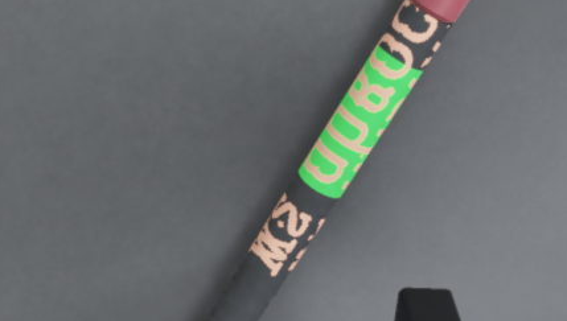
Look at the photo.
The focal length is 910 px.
depth of the pen seen at (331, 165) ... 185 mm
point (42, 139) camera depth ... 190 mm
point (407, 168) depth ... 198 mm
point (455, 227) depth estimate ... 204 mm
point (407, 168) to the pen seen at (331, 165) straight line ... 21 mm
